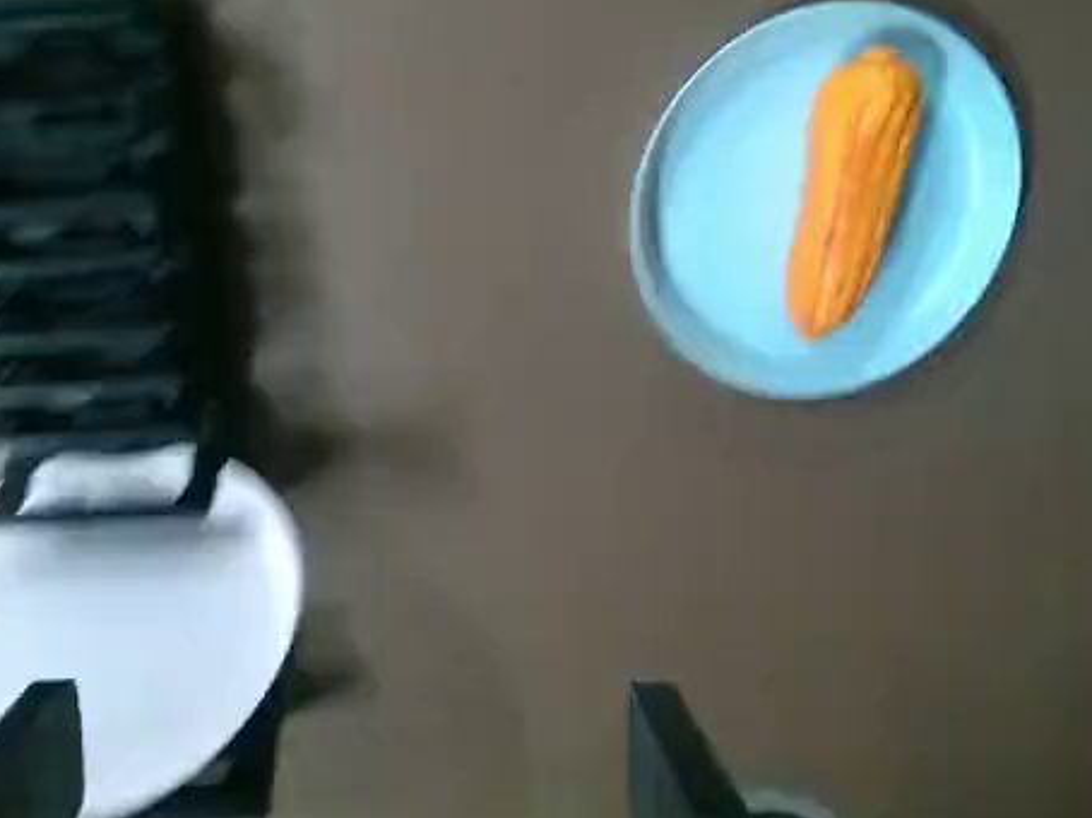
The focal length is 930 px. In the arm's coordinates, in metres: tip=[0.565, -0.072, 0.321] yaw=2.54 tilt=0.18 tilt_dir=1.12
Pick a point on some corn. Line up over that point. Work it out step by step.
Corn: pixel (855, 188)
Where the gripper would land: (378, 286)
Offset right in the image ≈ 0.214 m
Offset up in the image ≈ 0.051 m
Image right, in the arm's axes = (cos(yaw), sin(yaw)) = (cos(2.54), sin(2.54)) = (-0.824, 0.566)
Image up, in the arm's axes = (-sin(yaw), cos(yaw)) = (-0.566, -0.824)
Move = offset right * image right + offset up * image up = 0.214 * (-0.824, 0.566) + 0.051 * (-0.566, -0.824) = (-0.205, 0.079) m
New position = tip + move = (0.565, -0.072) + (-0.205, 0.079) = (0.360, 0.007) m
Distance to move = sqrt((-0.205)^2 + 0.079^2) = 0.220 m
Already lined up (within 0.02 m)? 0.220 >= 0.02, so no
